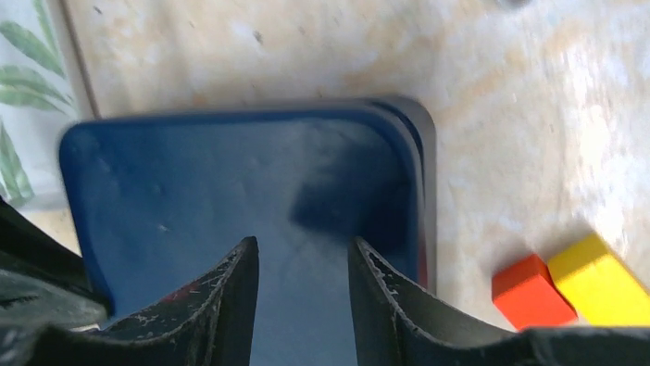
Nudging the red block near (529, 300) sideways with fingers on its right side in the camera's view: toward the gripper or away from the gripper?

Toward the gripper.

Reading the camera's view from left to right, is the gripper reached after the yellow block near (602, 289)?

No.

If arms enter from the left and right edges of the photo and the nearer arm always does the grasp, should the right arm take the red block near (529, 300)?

Yes.

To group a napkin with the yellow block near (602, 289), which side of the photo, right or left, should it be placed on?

Right.

